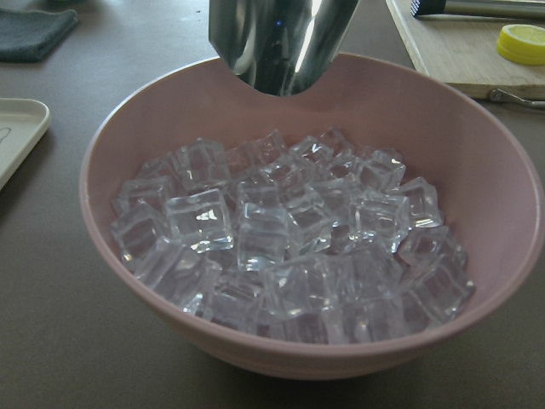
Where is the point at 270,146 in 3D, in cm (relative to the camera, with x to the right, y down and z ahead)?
(-0.2, -3.9, 25.4)

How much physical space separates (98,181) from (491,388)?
21.9 centimetres

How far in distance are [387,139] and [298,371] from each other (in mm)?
167

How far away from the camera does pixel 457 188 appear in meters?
0.221

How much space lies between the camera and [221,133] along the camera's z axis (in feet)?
0.833

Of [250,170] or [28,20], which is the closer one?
[250,170]

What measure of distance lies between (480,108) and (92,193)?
194 mm

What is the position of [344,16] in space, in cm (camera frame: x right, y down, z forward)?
(3.6, -9.6, 19.9)

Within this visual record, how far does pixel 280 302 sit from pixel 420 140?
0.143 meters

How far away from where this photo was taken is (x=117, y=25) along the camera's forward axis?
20.20 inches

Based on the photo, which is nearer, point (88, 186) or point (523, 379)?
point (88, 186)

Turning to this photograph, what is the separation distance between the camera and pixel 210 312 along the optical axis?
0.507ft

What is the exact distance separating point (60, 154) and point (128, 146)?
158mm

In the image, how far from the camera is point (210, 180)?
0.744 ft

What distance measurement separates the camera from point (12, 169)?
0.998 ft

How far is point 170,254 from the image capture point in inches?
6.45

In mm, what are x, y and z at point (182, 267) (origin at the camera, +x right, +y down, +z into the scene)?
(-37, 25, 162)

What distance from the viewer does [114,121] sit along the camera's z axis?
0.645ft

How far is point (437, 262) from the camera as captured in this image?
7.05 inches

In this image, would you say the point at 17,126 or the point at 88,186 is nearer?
the point at 88,186

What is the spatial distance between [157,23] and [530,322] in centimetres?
52.3

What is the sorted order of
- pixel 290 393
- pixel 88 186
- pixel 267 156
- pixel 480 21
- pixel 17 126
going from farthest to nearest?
pixel 480 21
pixel 17 126
pixel 267 156
pixel 290 393
pixel 88 186

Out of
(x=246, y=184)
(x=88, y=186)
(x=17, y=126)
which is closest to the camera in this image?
(x=88, y=186)
